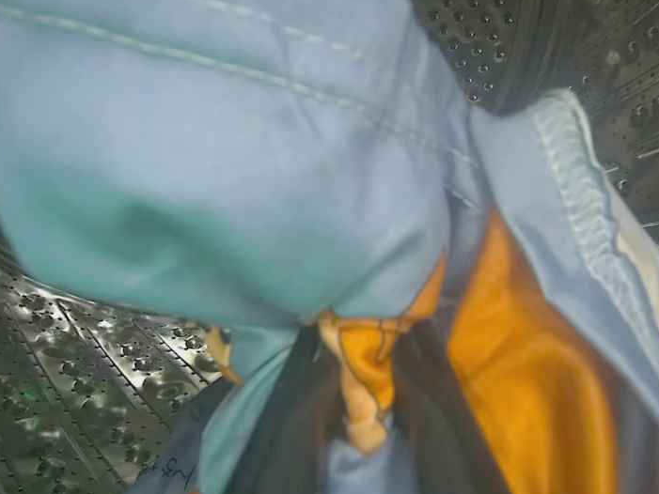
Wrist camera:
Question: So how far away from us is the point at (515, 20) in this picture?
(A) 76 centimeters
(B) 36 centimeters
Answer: B

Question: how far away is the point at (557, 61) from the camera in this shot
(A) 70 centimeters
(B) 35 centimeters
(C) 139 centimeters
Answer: B

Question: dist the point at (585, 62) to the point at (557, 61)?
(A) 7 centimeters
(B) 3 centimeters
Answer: B

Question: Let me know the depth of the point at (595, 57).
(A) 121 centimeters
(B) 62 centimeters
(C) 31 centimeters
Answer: C

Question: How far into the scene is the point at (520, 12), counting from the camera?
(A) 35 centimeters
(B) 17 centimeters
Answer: A

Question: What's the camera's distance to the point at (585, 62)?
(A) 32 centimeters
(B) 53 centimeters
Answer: A

